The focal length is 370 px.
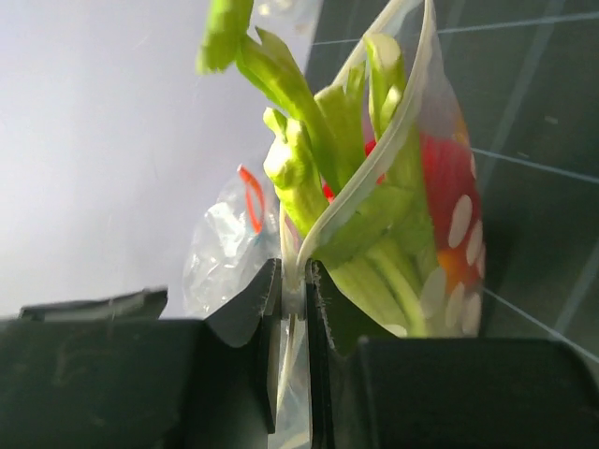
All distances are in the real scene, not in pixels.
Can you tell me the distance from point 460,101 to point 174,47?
477 mm

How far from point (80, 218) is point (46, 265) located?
0.109 meters

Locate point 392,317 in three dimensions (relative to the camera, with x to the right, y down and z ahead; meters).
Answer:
(0.042, 0.043, 0.170)

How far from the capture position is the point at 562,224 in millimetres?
260

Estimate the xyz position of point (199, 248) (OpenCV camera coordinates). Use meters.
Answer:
(-0.160, 0.039, 0.581)

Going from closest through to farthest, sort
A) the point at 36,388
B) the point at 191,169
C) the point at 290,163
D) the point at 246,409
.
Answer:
1. the point at 36,388
2. the point at 246,409
3. the point at 290,163
4. the point at 191,169

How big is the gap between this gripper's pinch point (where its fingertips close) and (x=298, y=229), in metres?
0.018

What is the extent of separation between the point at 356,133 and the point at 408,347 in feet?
0.390

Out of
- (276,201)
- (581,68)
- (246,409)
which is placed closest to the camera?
(246,409)

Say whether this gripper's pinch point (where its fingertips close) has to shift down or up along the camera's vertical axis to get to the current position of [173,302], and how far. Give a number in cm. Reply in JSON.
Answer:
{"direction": "down", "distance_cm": 15.0}

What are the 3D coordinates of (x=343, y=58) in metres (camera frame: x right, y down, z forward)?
(0.064, -0.245, 0.539)

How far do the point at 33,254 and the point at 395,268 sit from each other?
70.2cm

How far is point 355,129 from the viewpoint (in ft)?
0.465

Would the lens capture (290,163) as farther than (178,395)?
Yes

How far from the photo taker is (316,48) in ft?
2.031

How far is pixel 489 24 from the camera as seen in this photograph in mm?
328

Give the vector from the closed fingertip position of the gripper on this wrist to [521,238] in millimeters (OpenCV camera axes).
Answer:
(175, -6, 135)

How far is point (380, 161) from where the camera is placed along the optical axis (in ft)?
0.447

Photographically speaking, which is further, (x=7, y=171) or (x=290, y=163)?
(x=7, y=171)

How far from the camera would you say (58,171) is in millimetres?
605

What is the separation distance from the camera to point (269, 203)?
0.530m

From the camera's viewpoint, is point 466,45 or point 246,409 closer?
point 246,409

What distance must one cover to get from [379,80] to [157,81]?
22.68 inches

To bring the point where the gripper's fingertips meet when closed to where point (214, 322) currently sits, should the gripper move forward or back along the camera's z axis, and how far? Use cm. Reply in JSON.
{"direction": "back", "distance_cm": 6.8}

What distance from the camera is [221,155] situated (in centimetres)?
70.3

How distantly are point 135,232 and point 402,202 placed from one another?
25.57 inches

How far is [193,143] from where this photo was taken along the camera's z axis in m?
0.674
